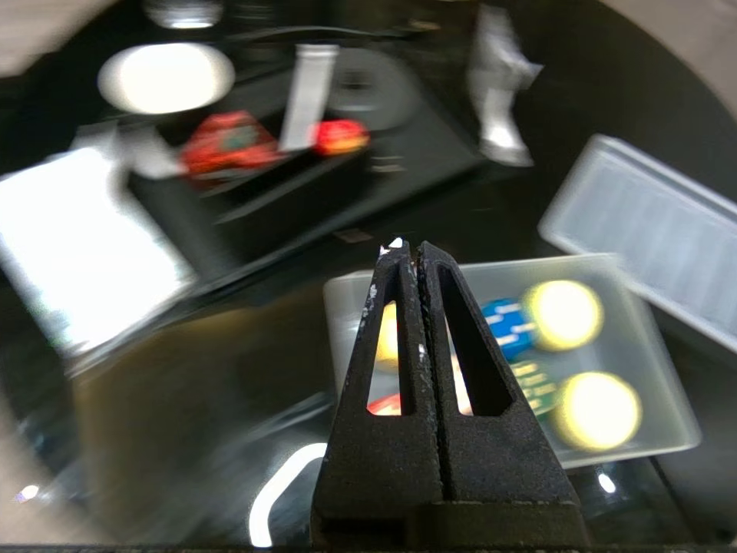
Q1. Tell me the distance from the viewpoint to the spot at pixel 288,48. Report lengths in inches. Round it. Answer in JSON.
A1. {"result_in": 27}

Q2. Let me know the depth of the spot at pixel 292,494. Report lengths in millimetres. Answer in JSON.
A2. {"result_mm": 422}

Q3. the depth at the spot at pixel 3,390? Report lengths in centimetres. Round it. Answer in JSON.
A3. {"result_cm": 44}

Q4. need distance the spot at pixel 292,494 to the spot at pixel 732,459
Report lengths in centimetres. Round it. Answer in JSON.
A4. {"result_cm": 41}

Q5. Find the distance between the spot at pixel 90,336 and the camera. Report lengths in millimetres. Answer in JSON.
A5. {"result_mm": 446}

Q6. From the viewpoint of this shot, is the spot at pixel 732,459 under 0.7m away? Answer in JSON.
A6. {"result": true}

